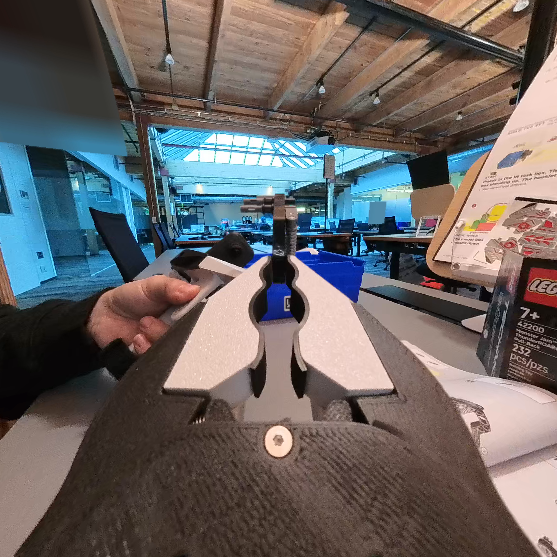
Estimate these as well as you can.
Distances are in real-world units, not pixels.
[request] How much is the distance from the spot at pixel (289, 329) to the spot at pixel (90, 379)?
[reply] roughly 10.7 inches
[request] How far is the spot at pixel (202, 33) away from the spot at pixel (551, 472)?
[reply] roughly 185.4 inches
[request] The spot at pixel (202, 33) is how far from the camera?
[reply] roughly 123.9 inches
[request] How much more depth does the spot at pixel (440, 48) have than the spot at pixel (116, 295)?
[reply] roughly 127.7 inches
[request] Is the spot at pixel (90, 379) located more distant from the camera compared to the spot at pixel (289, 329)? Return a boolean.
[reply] false
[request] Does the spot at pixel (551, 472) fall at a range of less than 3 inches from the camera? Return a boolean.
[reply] false
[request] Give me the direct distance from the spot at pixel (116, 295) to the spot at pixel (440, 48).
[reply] roughly 211.3 inches
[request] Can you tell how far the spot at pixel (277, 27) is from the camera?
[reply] roughly 121.5 inches
